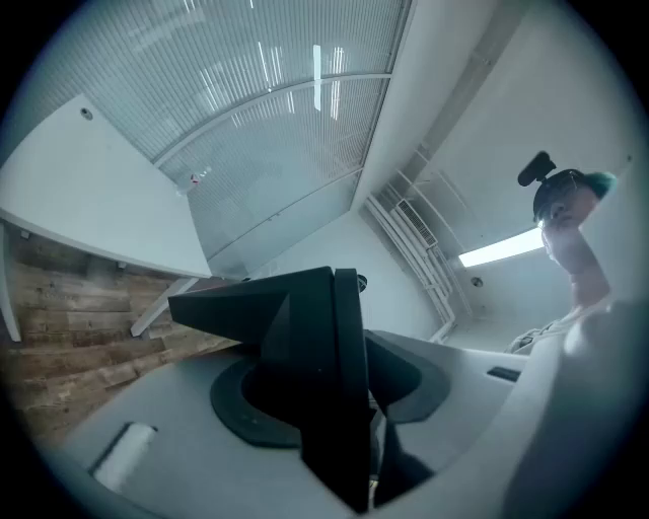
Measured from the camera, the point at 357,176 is 1.89 metres away.
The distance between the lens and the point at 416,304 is 2.82 metres.
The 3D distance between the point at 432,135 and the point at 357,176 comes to 1.35 metres.
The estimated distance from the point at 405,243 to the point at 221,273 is 2.94 metres.
